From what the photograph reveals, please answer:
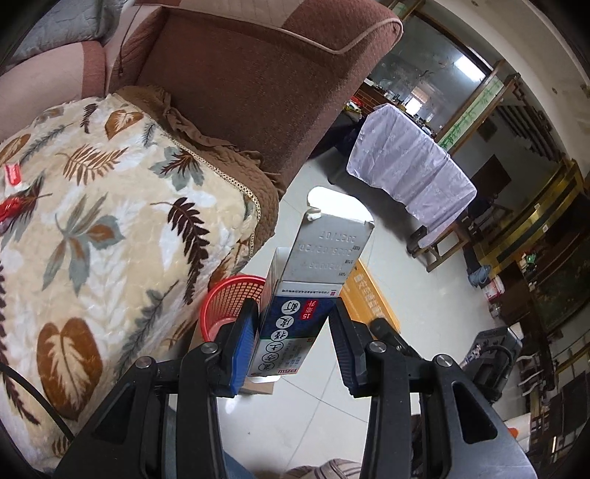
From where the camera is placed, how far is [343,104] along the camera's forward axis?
50.6cm

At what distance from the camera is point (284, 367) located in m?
0.12

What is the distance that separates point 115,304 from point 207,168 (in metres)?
0.33

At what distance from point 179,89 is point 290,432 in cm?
112.5

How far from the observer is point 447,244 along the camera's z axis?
7.323ft

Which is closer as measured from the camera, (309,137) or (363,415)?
(309,137)

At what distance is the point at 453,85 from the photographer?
1.82m

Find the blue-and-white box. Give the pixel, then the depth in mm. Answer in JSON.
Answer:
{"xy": [291, 324], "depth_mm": 103}

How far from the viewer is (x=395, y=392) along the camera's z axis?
0.05 m

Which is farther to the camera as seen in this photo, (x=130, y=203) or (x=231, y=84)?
(x=231, y=84)

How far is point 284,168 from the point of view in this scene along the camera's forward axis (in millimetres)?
545

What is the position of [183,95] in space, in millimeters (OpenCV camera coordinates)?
(-329, -448, 508)

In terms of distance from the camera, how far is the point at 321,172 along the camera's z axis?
5.681 feet

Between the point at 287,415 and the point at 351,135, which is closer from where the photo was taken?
the point at 287,415

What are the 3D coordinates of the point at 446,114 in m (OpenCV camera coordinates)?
(2.012, -1.727, 2.110)

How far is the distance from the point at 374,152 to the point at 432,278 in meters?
1.17

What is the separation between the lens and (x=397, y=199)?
61.71 inches

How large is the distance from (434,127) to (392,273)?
2305mm
